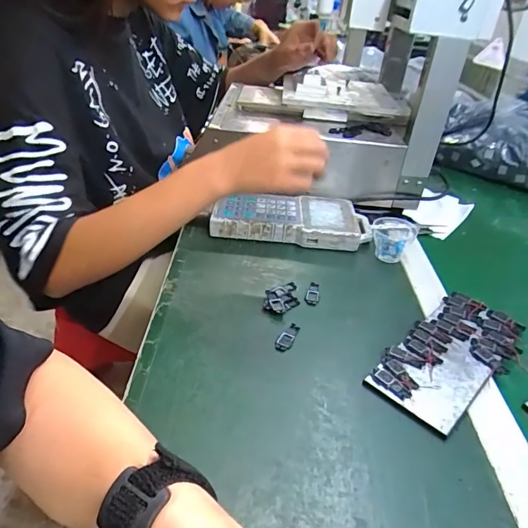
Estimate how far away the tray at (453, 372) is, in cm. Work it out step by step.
Opposite edges: (494, 309), (404, 409)
True size ≈ 13.5 cm
Size in the image = √((494 − 404)² + (409 − 309)²) = 135 px
Focal length ≈ 430 px
Depth = focal length × true size ÷ size in the image = 430 × 13.5 ÷ 135 = 43.0 cm
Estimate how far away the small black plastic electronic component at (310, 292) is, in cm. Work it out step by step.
Opposite edges: (317, 283), (309, 305)
True size ≈ 2.7 cm
Size in the image = √((317 − 309)² + (305 − 283)²) = 23 px
Depth = focal length × true size ÷ size in the image = 430 × 2.7 ÷ 23 = 50.5 cm
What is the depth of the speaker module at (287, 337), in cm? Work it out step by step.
Opposite edges: (295, 324), (279, 351)
True size ≈ 3.2 cm
Size in the image = √((295 − 279)² + (351 − 324)²) = 31 px
Depth = focal length × true size ÷ size in the image = 430 × 3.2 ÷ 31 = 44.4 cm
